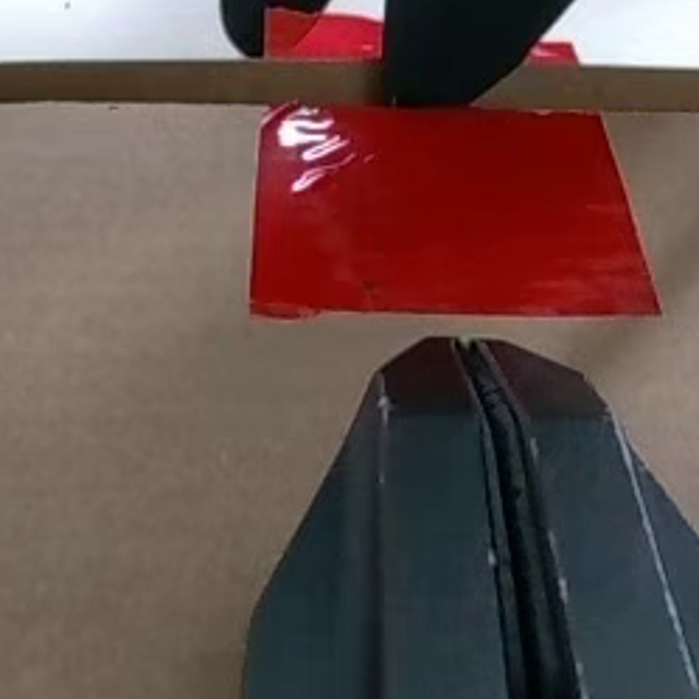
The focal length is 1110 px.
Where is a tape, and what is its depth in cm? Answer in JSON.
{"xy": [456, 217], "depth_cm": 12.5}
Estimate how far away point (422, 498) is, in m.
0.065
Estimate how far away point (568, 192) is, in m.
0.129
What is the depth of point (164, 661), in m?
0.086
